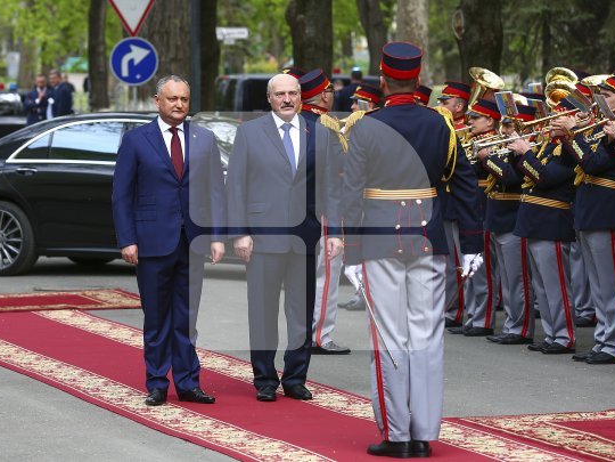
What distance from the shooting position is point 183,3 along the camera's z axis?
72.9 ft

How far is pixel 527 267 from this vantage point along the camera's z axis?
1292 centimetres

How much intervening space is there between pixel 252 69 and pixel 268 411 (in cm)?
6996

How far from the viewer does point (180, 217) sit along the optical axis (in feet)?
32.5

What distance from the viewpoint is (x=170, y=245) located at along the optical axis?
9.83m

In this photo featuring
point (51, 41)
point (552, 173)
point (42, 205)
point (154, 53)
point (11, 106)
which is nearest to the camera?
point (552, 173)

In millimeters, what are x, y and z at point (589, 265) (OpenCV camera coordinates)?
(2139, 259, 12066)

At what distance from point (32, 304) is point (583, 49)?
16461mm

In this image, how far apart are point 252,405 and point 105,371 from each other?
60.8 inches

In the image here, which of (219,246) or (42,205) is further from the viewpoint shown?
(42,205)

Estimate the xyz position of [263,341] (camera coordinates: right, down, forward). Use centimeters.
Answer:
(-27, 69, 992)

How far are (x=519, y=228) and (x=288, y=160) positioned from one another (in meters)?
3.00

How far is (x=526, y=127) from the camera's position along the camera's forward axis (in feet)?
40.9

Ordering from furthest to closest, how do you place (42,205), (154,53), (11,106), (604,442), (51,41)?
(51,41), (11,106), (154,53), (42,205), (604,442)

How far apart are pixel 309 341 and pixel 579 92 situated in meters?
3.21

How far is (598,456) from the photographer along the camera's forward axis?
8.08 metres

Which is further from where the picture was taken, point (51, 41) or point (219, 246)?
point (51, 41)

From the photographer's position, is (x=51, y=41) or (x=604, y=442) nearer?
(x=604, y=442)

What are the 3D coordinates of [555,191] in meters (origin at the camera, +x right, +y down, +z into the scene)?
(1.90, -0.31, 12.21)

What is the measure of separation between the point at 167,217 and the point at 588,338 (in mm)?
4715

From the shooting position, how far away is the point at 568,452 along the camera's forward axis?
8200 mm

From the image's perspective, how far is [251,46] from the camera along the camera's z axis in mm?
69880

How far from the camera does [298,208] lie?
9.94 m
